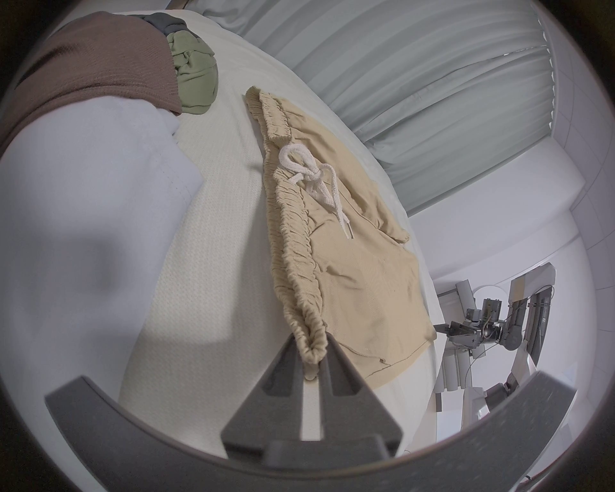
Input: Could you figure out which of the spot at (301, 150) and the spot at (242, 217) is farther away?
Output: the spot at (301, 150)
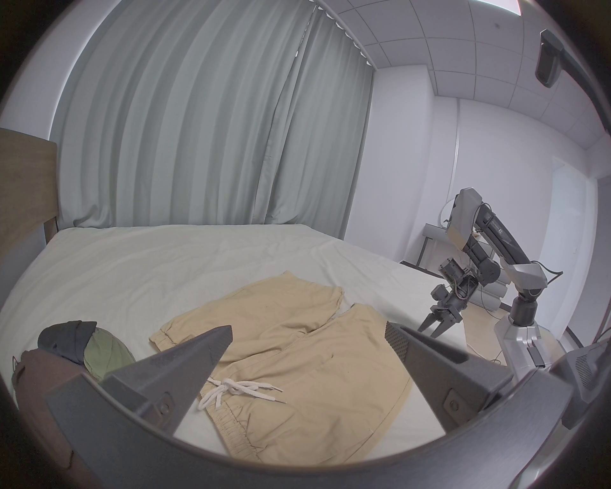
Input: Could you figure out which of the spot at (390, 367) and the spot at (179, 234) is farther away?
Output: the spot at (179, 234)
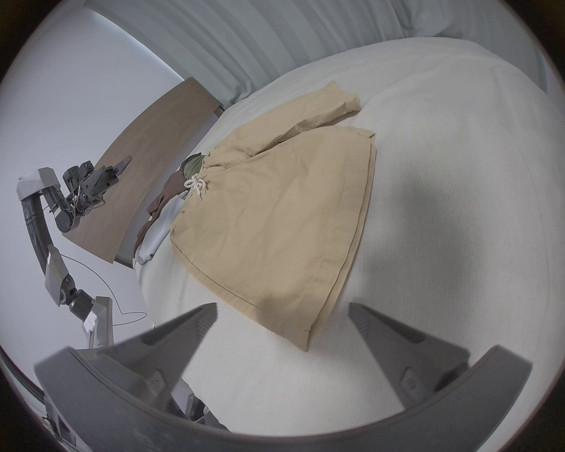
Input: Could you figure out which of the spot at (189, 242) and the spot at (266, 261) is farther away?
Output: the spot at (189, 242)
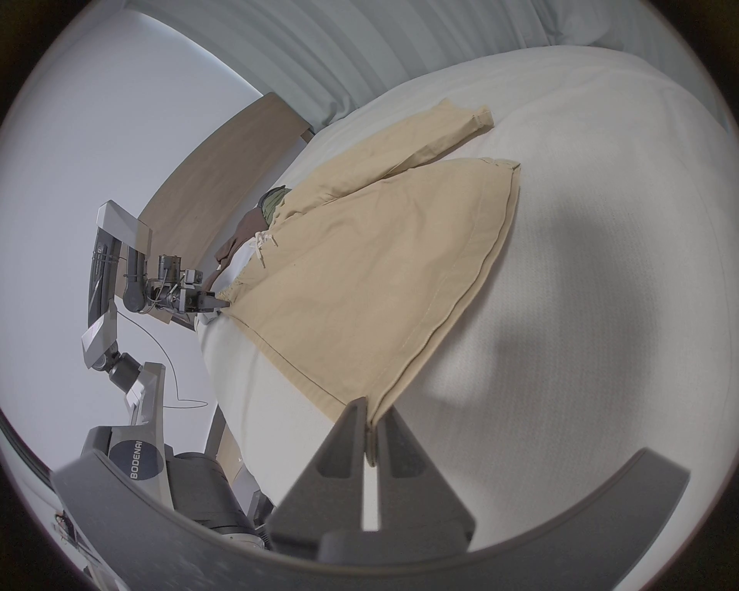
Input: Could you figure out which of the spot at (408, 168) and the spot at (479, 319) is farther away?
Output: the spot at (408, 168)
